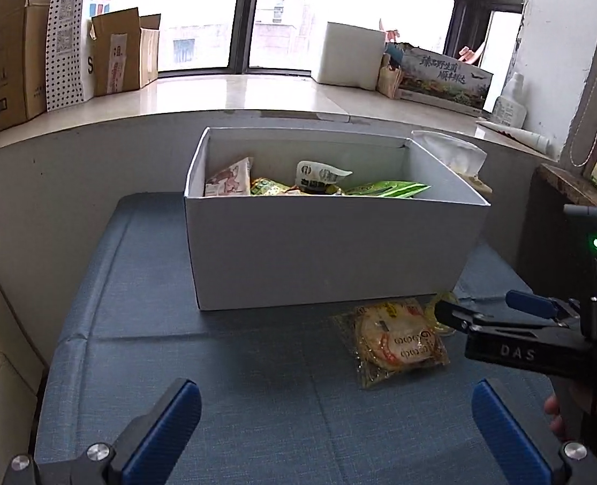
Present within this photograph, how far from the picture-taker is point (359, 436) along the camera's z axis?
213 millimetres

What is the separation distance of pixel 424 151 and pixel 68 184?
56.7 centimetres

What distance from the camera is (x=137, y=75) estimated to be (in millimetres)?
653

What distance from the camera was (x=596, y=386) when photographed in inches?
4.52

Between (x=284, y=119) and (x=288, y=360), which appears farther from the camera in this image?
(x=284, y=119)

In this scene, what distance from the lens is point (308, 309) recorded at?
12.61 inches

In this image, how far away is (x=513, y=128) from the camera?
0.67 meters

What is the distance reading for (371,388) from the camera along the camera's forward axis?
249 mm

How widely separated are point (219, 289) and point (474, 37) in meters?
1.17

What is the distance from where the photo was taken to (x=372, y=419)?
0.23 metres

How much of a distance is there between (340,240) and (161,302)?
0.617ft

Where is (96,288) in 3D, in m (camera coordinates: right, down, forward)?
(-0.228, 0.043, 0.317)

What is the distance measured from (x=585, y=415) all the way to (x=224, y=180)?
416 mm

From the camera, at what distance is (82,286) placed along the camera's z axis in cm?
32.0

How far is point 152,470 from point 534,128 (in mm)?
968

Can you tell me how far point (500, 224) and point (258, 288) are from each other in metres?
0.65

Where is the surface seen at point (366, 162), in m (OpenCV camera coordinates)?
(0.096, -0.118, 0.463)

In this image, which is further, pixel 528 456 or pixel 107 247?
pixel 107 247

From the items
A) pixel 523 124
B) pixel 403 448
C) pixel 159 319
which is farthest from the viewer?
pixel 523 124

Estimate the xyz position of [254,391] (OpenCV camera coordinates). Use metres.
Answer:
(-0.037, 0.116, 0.240)

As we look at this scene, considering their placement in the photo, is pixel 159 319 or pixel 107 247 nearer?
pixel 159 319

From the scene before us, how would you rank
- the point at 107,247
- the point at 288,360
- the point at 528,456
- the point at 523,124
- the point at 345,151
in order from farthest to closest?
the point at 523,124
the point at 345,151
the point at 107,247
the point at 288,360
the point at 528,456

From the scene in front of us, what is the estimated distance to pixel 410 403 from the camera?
0.777 feet
